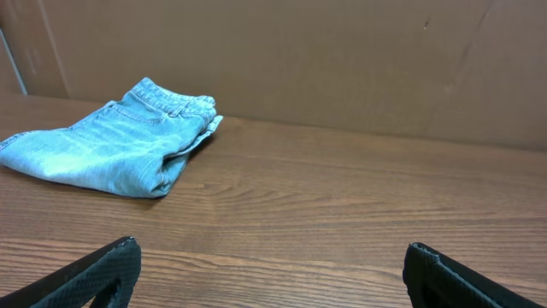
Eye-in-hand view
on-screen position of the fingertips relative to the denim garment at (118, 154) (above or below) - below
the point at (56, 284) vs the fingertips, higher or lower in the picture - lower
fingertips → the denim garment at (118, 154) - 354 millimeters
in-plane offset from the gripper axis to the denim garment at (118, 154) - left: 213 millimeters / down: 93 millimeters
